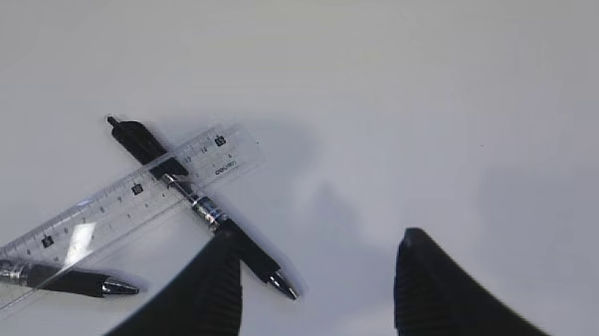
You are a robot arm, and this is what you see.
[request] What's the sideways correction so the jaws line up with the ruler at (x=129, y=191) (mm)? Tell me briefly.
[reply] 96 mm to the left or so.
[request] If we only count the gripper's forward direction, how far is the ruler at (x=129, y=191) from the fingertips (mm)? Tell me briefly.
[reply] About 130 mm.
